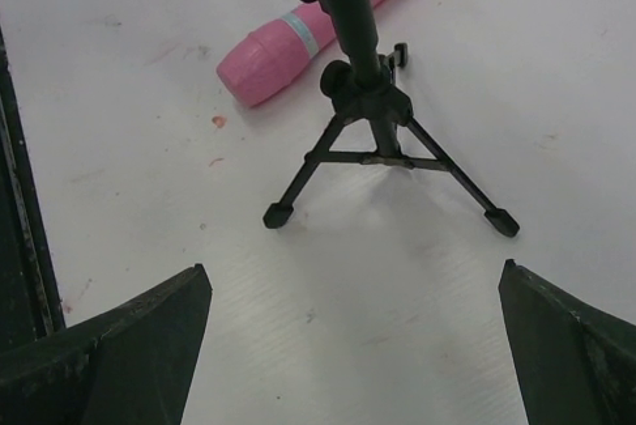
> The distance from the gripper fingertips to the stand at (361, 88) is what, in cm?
14.8 centimeters
